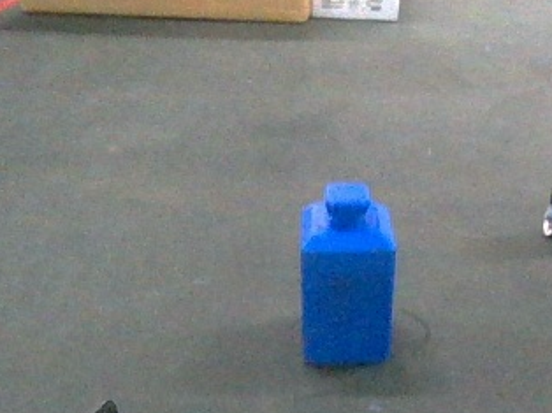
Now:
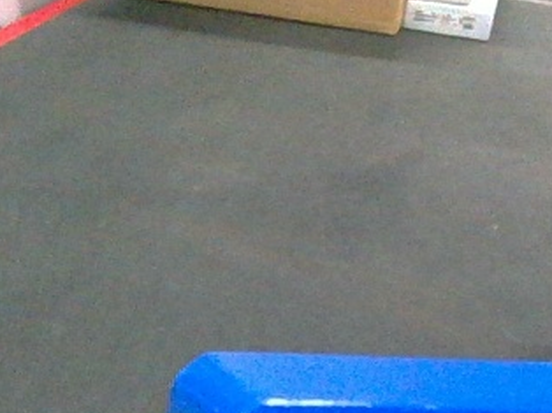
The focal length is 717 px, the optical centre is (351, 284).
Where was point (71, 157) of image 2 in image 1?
out of view
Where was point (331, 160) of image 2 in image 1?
[253, 117]
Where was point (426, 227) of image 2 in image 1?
[358, 158]
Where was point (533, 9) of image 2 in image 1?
out of view
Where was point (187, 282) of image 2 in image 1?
[109, 222]
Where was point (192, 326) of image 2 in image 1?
[119, 256]
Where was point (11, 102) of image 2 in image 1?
out of view
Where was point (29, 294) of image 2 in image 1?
out of view
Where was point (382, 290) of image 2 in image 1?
hidden
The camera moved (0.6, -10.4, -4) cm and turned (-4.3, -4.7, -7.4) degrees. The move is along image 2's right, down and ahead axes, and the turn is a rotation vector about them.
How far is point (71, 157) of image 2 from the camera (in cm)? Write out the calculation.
In image 1: out of view, so can't triangulate
Estimated depth ≈ 72.6 cm
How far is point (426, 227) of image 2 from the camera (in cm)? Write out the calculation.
In image 1: (358, 158)
Lens distortion: small
Without the rotation = (358, 158) rotated by (4.3, 4.7, 7.4) degrees = (438, 107)
Disparity in y = 107 - 227 = -120 px
Pixels from centre = 107 - 284 = -177 px
Depth = (focal length · move down - pixels from centre · move ahead) / disparity = (717 · (-10.4) - (-177) · (-4)) / (-120) = (-7456.8 - 708) / (-120) = -8164.8 / (-120) = 68.0 cm
